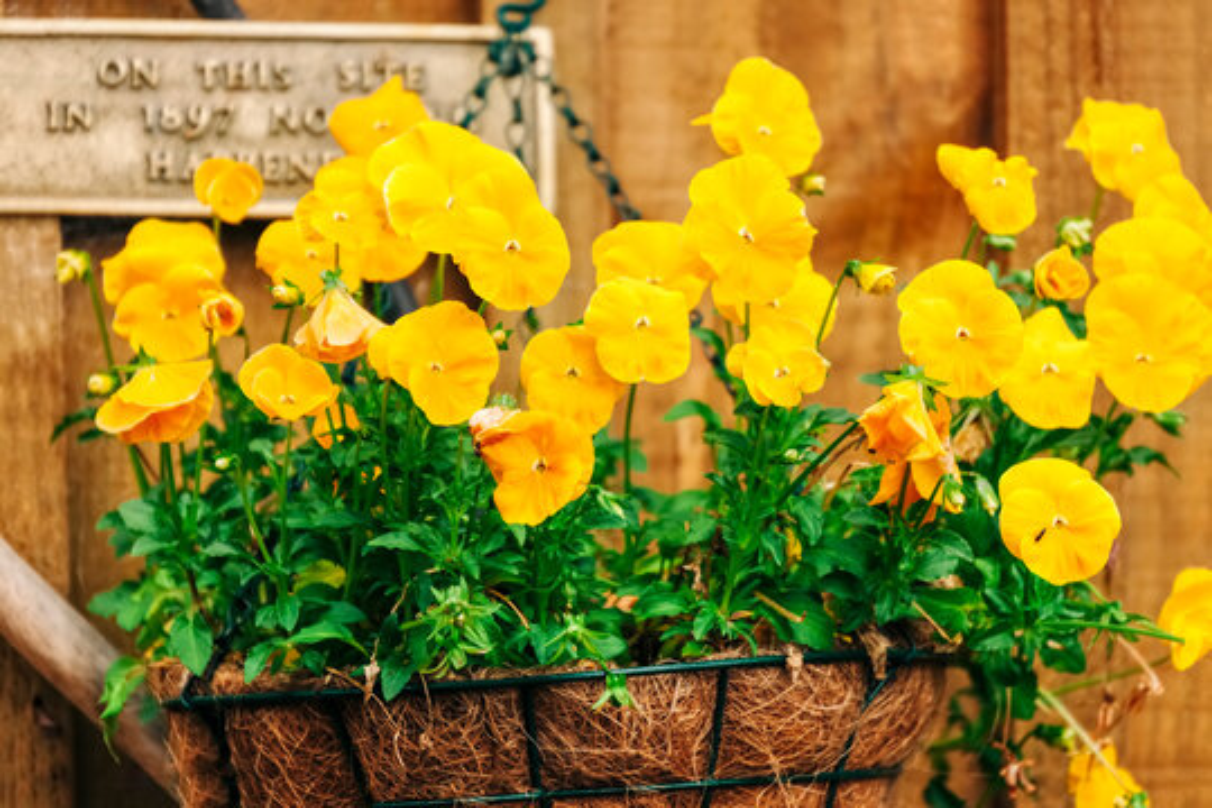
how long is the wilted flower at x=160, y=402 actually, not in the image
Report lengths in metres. 0.040
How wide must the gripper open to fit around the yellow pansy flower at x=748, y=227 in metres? 0.048
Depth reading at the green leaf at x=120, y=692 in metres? 0.836
